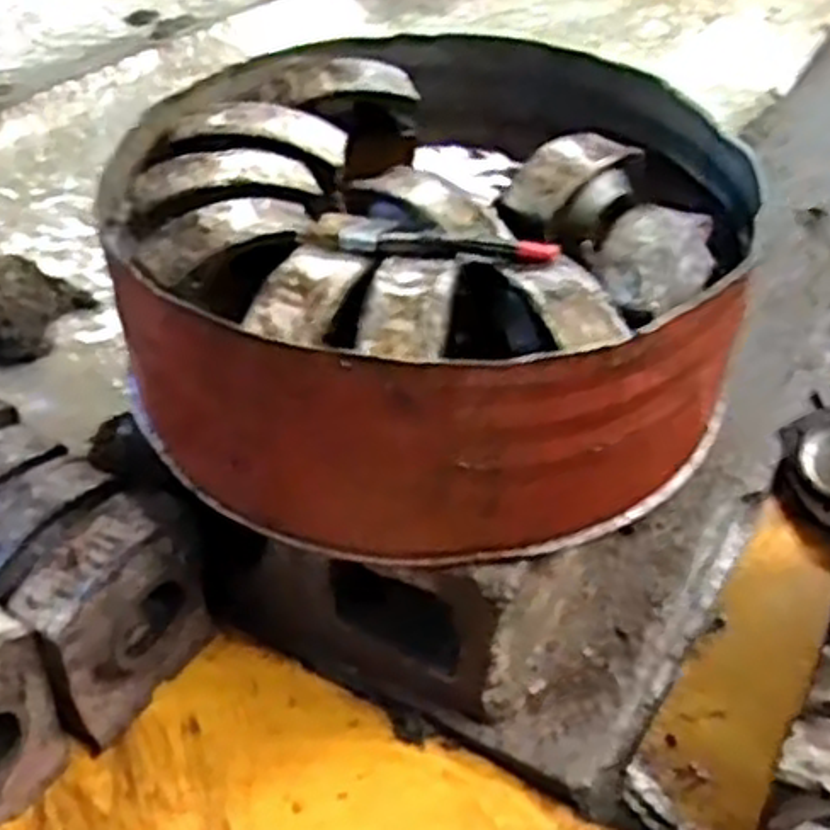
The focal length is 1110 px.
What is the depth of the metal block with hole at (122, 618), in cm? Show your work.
Opposite edges: (57, 522), (149, 702)
Actual span ≈ 16.9 cm
Span in pixels = √((149 - 57)² + (702 - 522)²) = 202 px
Distance from the camera = focal length · actual span / span in pixels = 1110 · 16.9 / 202 = 92.9 cm
